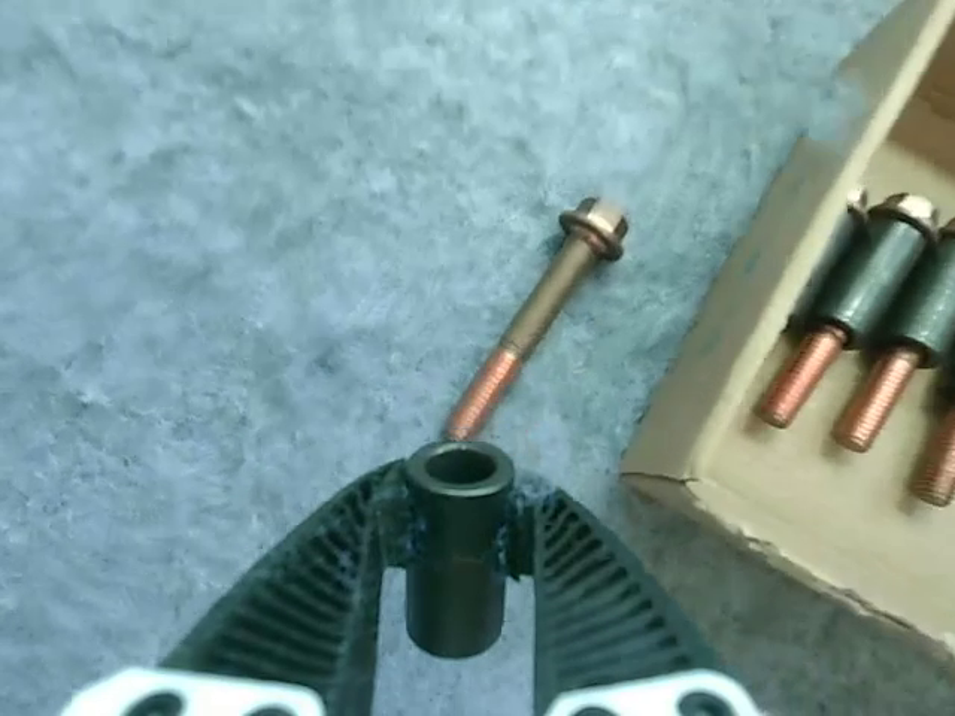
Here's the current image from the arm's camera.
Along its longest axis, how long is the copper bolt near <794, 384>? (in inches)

About 1.3 in

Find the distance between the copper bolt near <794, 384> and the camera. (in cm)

About 18.2 cm

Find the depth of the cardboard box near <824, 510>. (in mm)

About 189 mm

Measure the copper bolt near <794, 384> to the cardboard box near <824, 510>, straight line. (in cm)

About 3.8 cm

